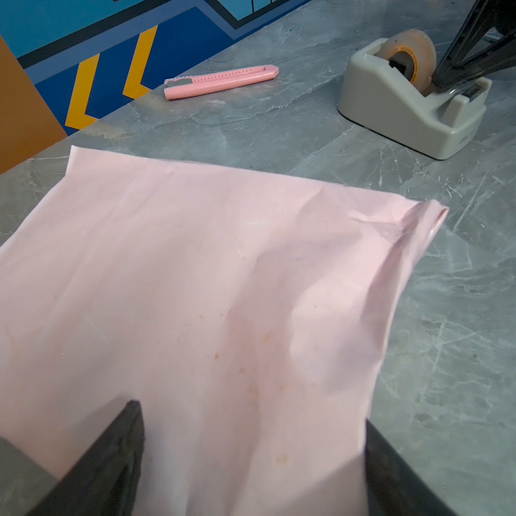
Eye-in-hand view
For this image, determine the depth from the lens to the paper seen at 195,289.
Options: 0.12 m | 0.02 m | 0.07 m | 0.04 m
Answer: 0.12 m
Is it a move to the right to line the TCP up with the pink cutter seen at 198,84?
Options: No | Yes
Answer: No
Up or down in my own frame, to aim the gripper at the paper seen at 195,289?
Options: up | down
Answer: up
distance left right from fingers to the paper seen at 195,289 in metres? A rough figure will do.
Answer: Left by 0.02 m
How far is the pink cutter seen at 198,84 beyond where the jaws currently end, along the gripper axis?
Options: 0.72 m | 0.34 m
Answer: 0.34 m
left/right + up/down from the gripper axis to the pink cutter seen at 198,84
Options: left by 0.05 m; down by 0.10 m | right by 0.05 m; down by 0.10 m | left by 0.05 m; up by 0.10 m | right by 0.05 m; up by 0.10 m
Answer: left by 0.05 m; up by 0.10 m
